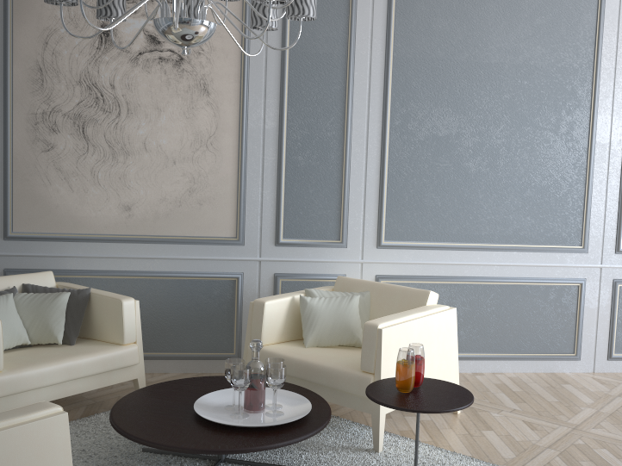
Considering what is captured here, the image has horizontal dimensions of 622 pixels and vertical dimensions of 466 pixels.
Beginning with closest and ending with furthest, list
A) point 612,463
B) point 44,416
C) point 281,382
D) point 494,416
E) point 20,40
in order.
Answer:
point 44,416
point 281,382
point 612,463
point 494,416
point 20,40

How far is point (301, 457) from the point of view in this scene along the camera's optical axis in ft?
10.5

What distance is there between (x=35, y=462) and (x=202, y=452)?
715 mm

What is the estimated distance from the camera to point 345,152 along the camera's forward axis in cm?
433

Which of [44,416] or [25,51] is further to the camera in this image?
[25,51]

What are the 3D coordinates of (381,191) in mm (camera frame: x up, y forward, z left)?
(238, 4377, -404)

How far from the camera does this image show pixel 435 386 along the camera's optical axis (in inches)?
118

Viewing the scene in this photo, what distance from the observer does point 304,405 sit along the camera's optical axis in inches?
123

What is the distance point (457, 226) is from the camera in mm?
4452

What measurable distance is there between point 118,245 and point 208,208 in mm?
535

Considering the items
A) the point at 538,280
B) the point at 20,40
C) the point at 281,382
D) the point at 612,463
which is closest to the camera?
the point at 281,382

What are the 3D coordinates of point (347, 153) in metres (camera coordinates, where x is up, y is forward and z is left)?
(0.45, 4.33, -0.21)

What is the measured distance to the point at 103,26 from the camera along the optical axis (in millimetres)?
4137

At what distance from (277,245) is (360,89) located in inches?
39.4

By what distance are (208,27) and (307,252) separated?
183 cm

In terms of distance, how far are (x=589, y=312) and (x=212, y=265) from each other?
89.9 inches

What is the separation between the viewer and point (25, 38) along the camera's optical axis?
411 centimetres

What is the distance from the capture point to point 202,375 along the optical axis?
4365 mm

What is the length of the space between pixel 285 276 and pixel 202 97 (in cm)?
110

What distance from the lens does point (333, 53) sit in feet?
14.0

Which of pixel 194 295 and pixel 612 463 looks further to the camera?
pixel 194 295

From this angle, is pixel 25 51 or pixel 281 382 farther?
pixel 25 51

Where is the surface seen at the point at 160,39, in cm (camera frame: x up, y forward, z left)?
(106, 417, 82)
